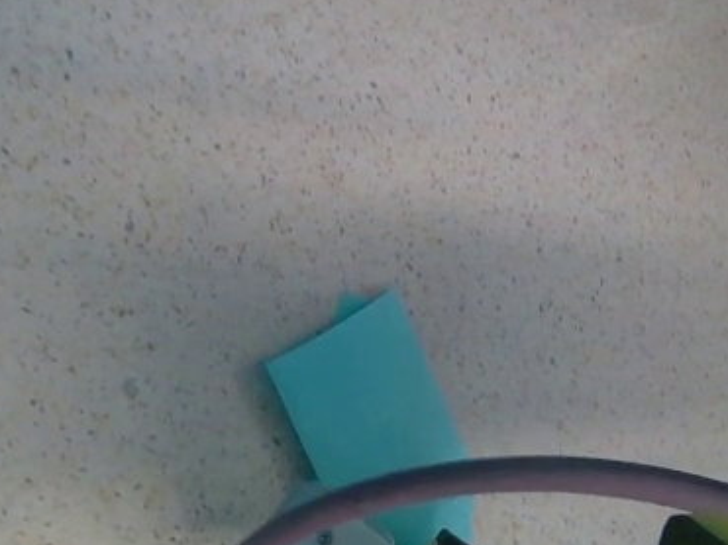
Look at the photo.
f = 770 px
(1) How far off is pixel column 497, row 328 from whoever took this picture?
[A] 444 millimetres
[B] 121 millimetres
[C] 63 millimetres
[D] 232 millimetres
Solution: A
(2) distance from pixel column 503, row 169 to pixel column 273, row 48?
[A] 163 millimetres
[B] 572 millimetres
[C] 1072 millimetres
[D] 305 millimetres
Solution: A
(3) Is pixel column 503, row 169 more than 1000 millimetres from where the picture was taken?
[A] No
[B] Yes
Solution: A
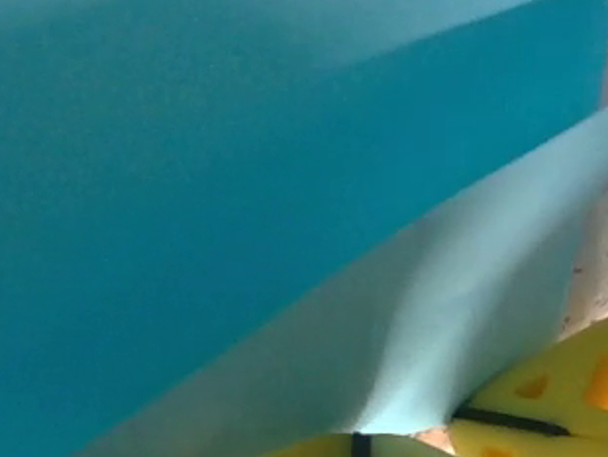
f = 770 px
(4) How far off is pixel column 512, row 32 from whoever took this picture?
[A] 82 millimetres
[B] 44 millimetres
Solution: A
(5) distance from pixel column 301, row 236 to pixel column 8, row 359?
[A] 30 millimetres
[B] 16 millimetres
Solution: A
(6) Is pixel column 399, row 450 more than 200 millimetres from where the picture was taken?
[A] Yes
[B] No
Solution: B
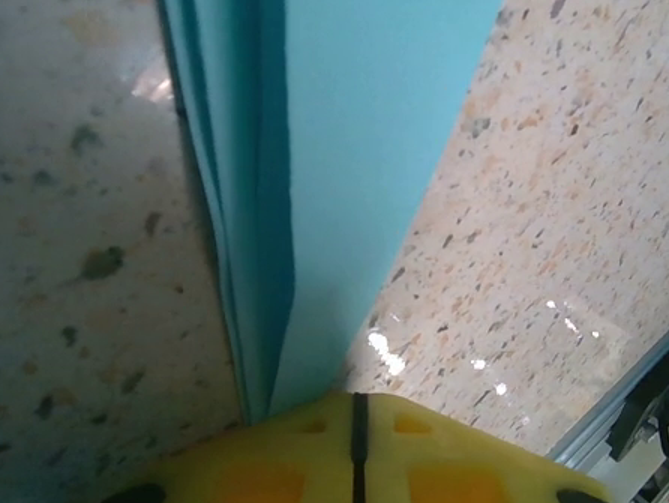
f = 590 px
(7) How far off is pixel column 249, row 251 from whoever took this picture?
[A] 62 millimetres
[B] 101 millimetres
[C] 38 millimetres
Solution: A
(8) distance from pixel column 210, row 356 to pixel column 482, row 355?
[A] 220 millimetres
[B] 74 millimetres
[C] 380 millimetres
[D] 128 millimetres
Solution: B
(9) Is pixel column 380, row 442 more than 60 millimetres from where the picture was taken?
[A] Yes
[B] No
Solution: A
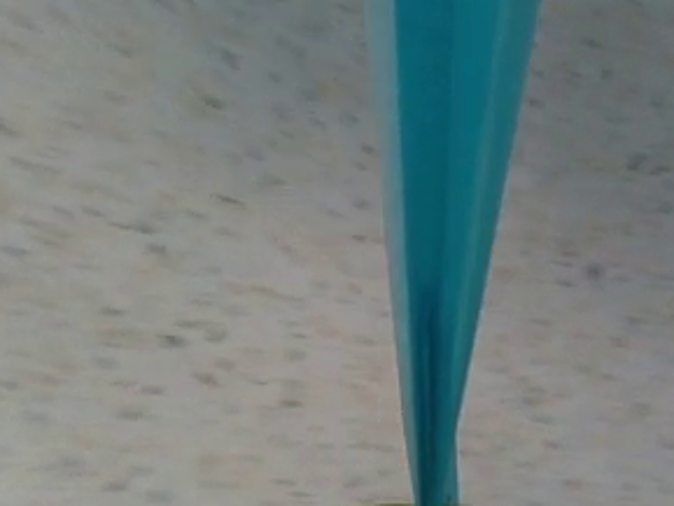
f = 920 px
(10) How far off is pixel column 134, row 225 from whoever took this picture?
[A] 117 millimetres
[B] 208 millimetres
[C] 66 millimetres
Solution: B
(11) distance from pixel column 558, row 315 to pixel column 276, row 278?
[A] 38 millimetres
[B] 77 millimetres
Solution: B
(12) Is pixel column 276, row 278 more than 90 millimetres from where the picture was taken?
[A] No
[B] Yes
Solution: B
